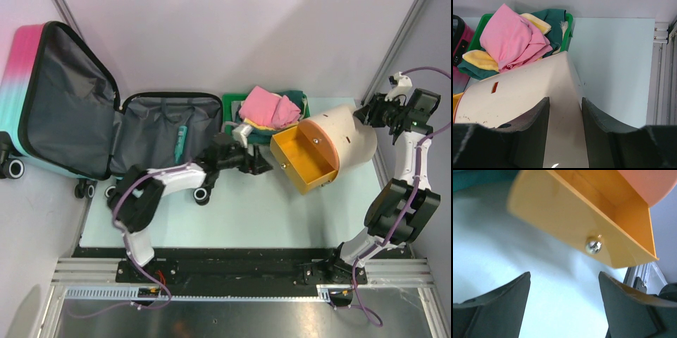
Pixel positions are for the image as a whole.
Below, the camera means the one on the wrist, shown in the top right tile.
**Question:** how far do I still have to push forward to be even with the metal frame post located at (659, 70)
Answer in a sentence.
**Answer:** Along the tool axis, the metal frame post located at (659, 70) sits beyond the tool tip by 19.4 cm.

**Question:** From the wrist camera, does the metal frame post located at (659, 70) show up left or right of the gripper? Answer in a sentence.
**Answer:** The side of the gripper that the metal frame post located at (659, 70) is on is the right.

